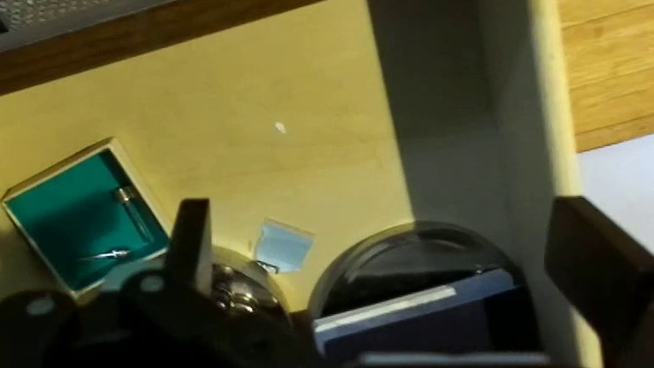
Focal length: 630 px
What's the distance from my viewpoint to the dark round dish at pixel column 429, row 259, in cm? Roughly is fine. Approximately 39 cm.
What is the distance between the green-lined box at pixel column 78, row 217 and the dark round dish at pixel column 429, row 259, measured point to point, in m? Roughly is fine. Approximately 0.21 m.
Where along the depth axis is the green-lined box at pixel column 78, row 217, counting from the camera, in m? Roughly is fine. Approximately 0.35 m.
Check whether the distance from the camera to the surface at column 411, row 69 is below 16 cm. No.
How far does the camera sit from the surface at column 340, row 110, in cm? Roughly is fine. Approximately 35 cm.
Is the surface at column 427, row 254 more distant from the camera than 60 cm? No.
